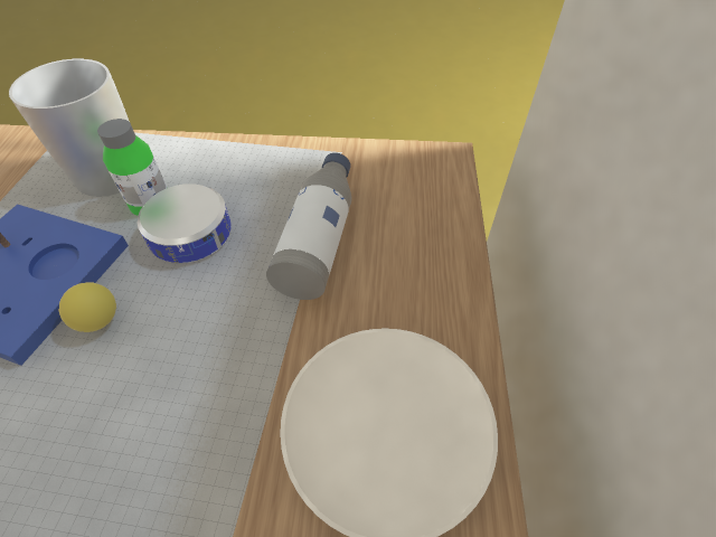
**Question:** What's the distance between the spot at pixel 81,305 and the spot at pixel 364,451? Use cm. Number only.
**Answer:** 25.7

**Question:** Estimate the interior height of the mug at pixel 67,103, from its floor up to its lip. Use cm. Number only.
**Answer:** 11.3

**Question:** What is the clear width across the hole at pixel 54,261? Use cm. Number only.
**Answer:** 4.5

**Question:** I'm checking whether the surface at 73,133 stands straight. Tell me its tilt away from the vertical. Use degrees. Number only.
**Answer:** 2

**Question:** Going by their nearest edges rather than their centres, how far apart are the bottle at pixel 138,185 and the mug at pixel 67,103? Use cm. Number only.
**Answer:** 1.0

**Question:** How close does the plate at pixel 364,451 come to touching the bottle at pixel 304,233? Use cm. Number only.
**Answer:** 4.6

